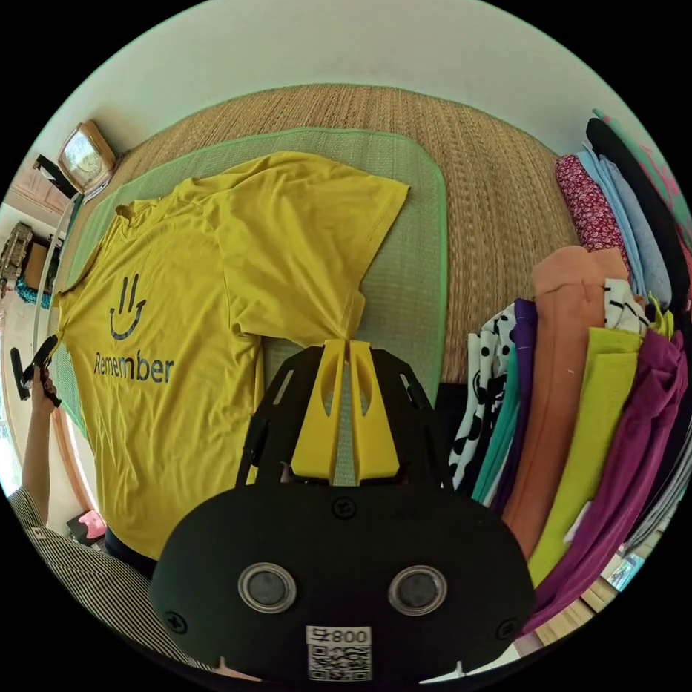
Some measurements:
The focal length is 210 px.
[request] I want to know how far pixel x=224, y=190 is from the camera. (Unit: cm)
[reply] Close to 23.2 centimetres.
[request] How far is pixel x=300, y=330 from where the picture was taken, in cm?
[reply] The camera is 20.7 centimetres from pixel x=300, y=330.
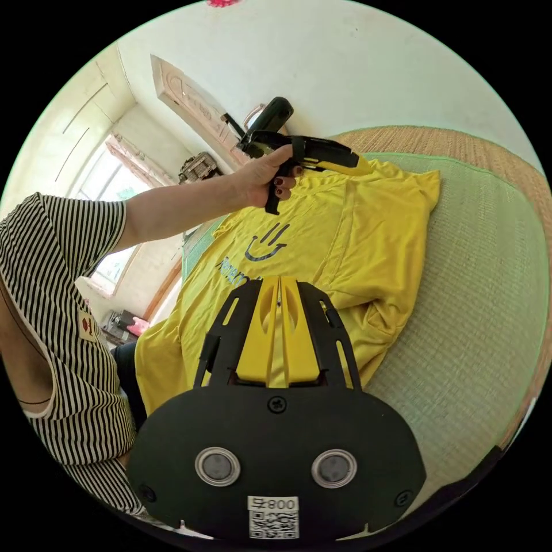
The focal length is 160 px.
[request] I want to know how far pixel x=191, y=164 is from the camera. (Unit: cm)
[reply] Close to 156.8 centimetres.
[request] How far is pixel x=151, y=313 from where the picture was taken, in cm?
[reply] The camera is 274.0 centimetres from pixel x=151, y=313.
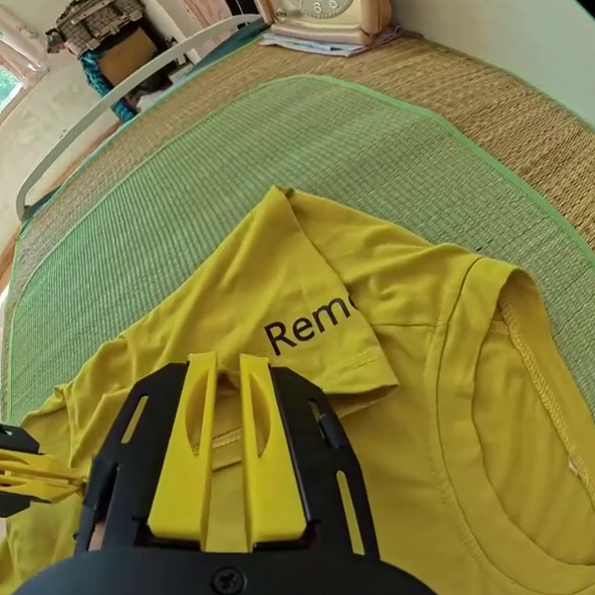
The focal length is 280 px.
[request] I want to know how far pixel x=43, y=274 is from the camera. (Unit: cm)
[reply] Close to 34.1 centimetres.
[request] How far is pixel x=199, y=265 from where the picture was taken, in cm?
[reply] The camera is 23.7 centimetres from pixel x=199, y=265.
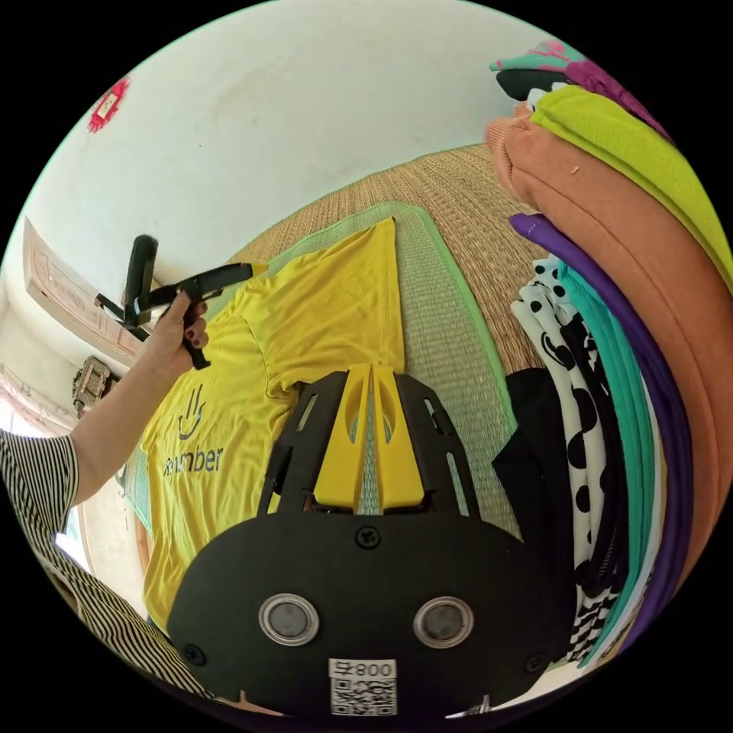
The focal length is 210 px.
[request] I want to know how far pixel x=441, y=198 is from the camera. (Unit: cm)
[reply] Close to 28.2 centimetres.
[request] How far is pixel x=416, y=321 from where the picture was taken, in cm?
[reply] The camera is 20.4 centimetres from pixel x=416, y=321.
